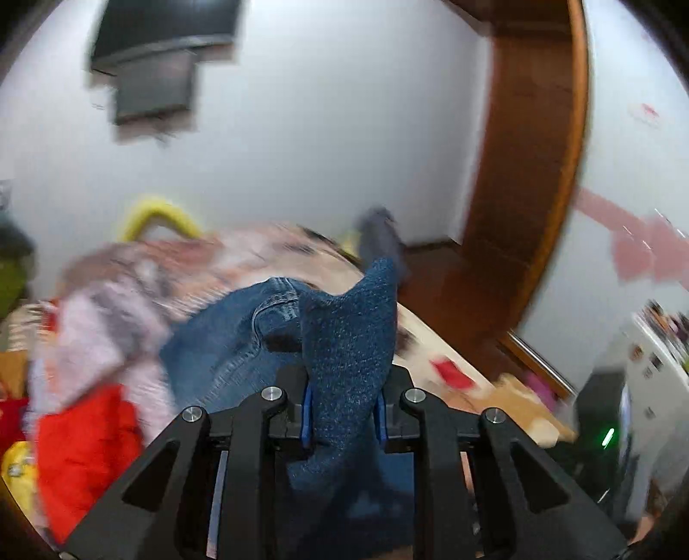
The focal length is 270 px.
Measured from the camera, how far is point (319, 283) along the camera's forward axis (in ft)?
1.772

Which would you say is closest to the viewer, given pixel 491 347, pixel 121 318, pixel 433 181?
pixel 121 318

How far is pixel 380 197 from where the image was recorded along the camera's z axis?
163.9 cm

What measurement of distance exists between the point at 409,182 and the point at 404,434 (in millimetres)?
1815

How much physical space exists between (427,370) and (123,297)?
597 millimetres

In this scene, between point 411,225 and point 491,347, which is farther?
point 411,225

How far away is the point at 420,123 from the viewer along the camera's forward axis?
1471 mm

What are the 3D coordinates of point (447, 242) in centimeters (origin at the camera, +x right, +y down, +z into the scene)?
(90.5, -31.8, 218.9)

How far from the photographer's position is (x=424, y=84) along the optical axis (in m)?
1.317

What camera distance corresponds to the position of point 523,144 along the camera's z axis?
4.380 feet

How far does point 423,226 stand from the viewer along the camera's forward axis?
1.965 metres

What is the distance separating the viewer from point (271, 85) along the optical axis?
0.987m

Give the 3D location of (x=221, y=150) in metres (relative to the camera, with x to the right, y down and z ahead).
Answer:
(-0.583, -0.608, 1.056)

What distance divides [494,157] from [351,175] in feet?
3.648

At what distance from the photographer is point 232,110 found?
974 millimetres

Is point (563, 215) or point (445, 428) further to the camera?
point (563, 215)

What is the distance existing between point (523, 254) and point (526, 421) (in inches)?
64.59
